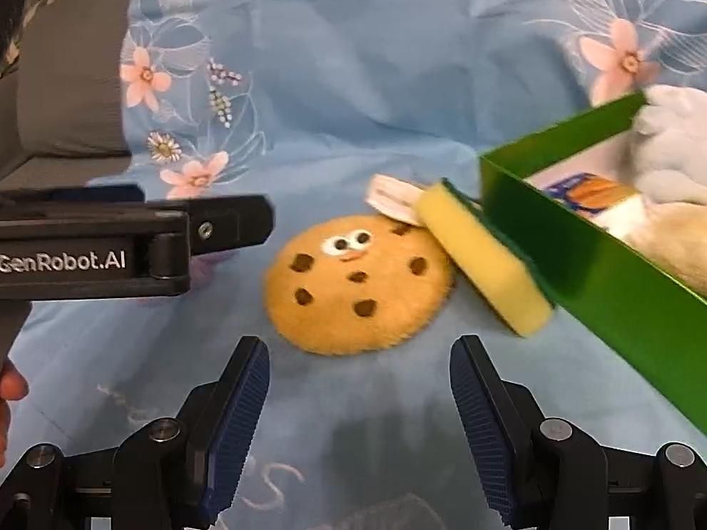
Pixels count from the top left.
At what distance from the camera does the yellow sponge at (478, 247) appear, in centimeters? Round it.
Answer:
I'd say 22 centimeters.
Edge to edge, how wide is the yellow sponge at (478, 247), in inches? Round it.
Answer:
1 inch or so.
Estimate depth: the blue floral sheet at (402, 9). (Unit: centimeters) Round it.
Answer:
It's roughly 38 centimeters from the lens.
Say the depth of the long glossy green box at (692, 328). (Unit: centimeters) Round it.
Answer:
It's roughly 15 centimeters from the lens.
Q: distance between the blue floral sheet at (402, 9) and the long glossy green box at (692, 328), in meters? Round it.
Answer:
It comes to 0.36 meters.
